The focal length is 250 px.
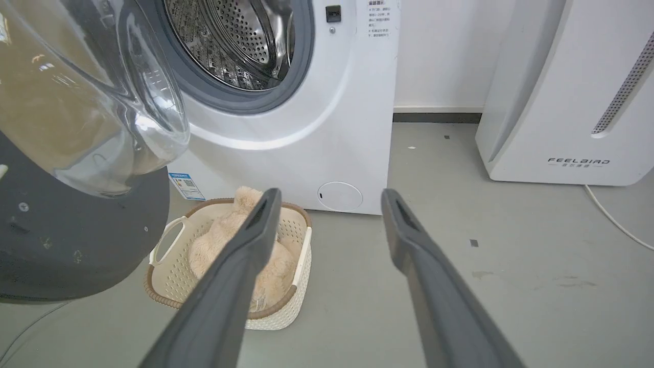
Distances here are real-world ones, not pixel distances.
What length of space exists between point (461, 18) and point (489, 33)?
102mm

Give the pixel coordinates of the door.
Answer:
(77, 246)

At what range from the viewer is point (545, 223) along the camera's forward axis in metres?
0.607

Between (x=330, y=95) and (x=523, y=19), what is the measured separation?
1.575ft

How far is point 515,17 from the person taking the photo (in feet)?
1.867

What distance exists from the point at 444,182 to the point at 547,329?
0.415 meters

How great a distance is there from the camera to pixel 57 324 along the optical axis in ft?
1.811

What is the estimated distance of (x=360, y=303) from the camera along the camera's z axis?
523mm

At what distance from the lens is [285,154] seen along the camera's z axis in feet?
1.854

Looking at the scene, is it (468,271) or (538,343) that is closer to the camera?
(538,343)

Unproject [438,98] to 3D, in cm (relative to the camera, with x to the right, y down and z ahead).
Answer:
(41.6, -30.0, 91.6)

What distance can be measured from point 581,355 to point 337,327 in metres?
0.433

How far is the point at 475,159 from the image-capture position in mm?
808

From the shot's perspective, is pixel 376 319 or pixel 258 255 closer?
pixel 258 255

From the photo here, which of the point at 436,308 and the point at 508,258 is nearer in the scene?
the point at 436,308

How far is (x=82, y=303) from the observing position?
58.5 cm

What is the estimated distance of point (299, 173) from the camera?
59.6 centimetres

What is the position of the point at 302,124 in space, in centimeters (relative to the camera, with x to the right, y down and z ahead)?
(-4.7, -11.5, 52.0)
